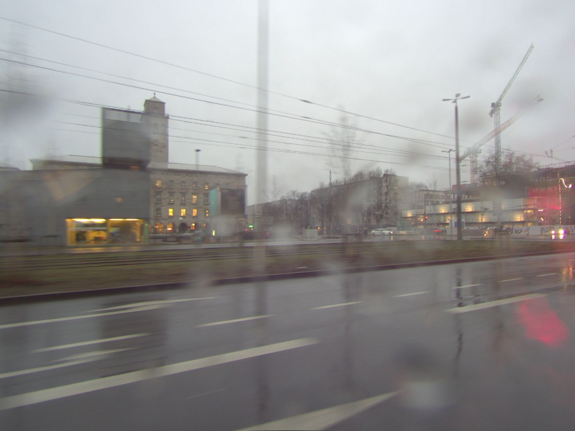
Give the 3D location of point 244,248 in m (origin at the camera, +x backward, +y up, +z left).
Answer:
(-20.79, -1.88, 2.55)

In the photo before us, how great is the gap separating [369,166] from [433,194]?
74.2 feet

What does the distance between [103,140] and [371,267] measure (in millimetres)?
33879

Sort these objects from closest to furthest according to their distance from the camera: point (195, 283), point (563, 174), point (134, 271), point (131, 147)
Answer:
point (195, 283)
point (134, 271)
point (563, 174)
point (131, 147)

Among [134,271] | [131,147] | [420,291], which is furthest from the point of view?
[131,147]

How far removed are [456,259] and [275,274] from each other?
7.95 meters

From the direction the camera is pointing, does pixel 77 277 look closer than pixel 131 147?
Yes

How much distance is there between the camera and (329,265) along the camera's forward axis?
11.4m

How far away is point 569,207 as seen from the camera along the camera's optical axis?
91.1 ft

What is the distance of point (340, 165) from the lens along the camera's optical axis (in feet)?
43.6

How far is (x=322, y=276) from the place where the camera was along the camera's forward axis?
1004cm

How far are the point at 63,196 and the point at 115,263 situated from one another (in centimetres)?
2645

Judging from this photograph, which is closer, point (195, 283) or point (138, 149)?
point (195, 283)

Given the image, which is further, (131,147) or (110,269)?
(131,147)

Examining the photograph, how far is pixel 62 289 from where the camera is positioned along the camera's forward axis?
7.51 metres

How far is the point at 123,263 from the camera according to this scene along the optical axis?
13.1 m

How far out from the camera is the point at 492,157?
18.7 meters

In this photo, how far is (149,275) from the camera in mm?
9737

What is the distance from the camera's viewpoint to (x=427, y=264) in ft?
41.5

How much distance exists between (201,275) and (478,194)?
3308 cm

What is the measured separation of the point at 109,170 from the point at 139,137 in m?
4.55

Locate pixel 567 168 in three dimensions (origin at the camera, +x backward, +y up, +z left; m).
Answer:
(-27.61, 3.52, -21.99)

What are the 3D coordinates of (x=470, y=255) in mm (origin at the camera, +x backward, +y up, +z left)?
(-14398, -1591, -7493)
